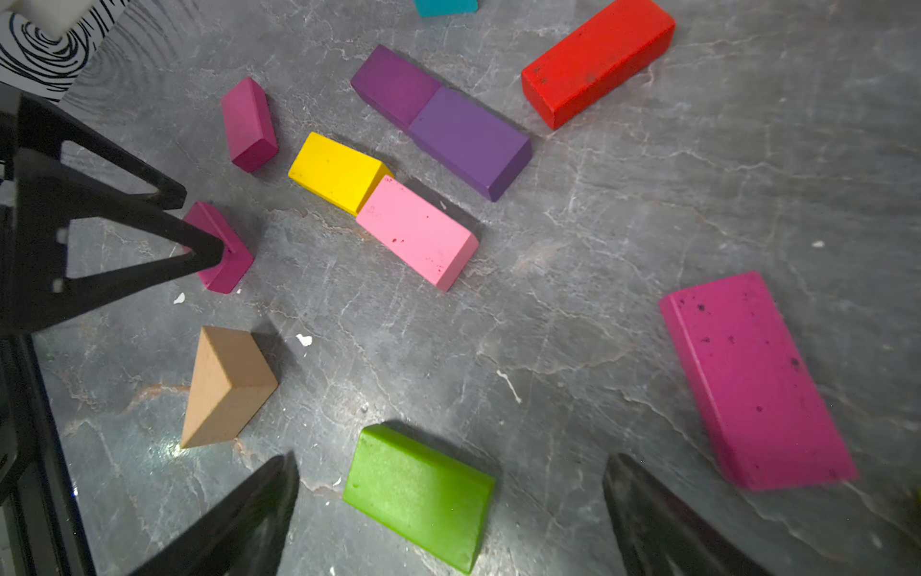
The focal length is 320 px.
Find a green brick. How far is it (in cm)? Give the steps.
Location: (418, 494)
Opposite edges: (356, 446), (485, 525)
Apparent size = √((485 − 356)² + (525 − 446)²) = 151 px
Real size ≈ 6.1 cm
Depth = focal length × real size ÷ apparent size = 320 × 6.1 ÷ 151 = 12.9 cm
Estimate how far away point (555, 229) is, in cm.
15.0
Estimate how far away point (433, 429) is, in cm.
14.8
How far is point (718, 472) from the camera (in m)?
0.112
